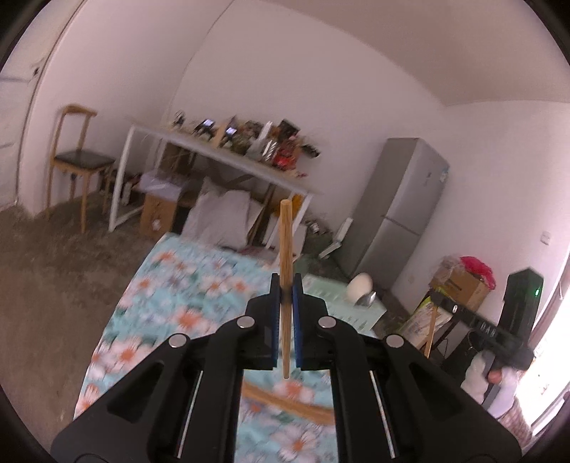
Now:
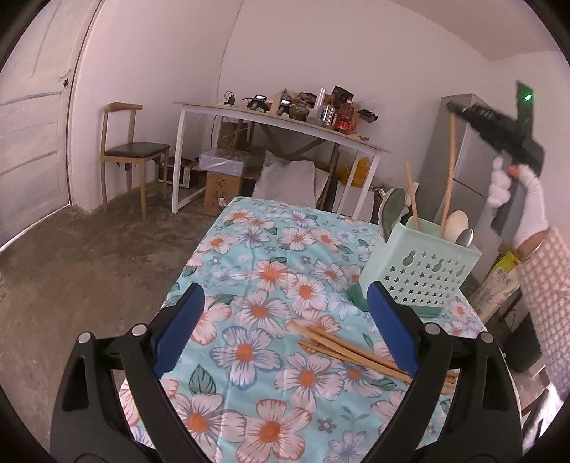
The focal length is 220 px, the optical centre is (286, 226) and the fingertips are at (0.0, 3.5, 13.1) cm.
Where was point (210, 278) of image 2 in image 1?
[137, 319]
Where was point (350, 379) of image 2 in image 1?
[251, 412]
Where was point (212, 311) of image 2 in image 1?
[139, 350]
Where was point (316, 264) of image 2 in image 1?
[227, 312]
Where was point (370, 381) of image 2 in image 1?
[270, 415]
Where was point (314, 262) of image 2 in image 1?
[226, 310]
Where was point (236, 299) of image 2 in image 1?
[158, 341]
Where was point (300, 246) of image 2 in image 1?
[216, 294]
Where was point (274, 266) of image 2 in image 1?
[191, 313]
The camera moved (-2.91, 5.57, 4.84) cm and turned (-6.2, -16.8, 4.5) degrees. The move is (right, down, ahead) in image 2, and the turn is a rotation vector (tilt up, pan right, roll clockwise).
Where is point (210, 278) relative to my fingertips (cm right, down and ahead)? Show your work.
Same point in image 1: (137, 319)
Lens distortion: too large to triangulate
Depth: about 27.7 cm
Right of the camera: about -10.3 cm
Down from the camera: about 6.9 cm
Offset = (right, down, depth) - fingertips = (-10.3, 6.9, 27.7) - (0.0, 3.5, 13.1) = (-10.3, 3.4, 14.6) cm
Between the fingers? no
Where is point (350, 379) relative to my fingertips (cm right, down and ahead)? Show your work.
Same point in image 1: (251, 412)
Lens distortion: too large to triangulate
Depth: about 18.0 cm
Right of the camera: about 6.6 cm
Down from the camera: about 15.9 cm
Offset = (right, down, depth) - fingertips = (6.6, 15.9, 18.0) - (0.0, 3.5, 13.1) = (6.6, 12.4, 4.9) cm
Between the fingers? no
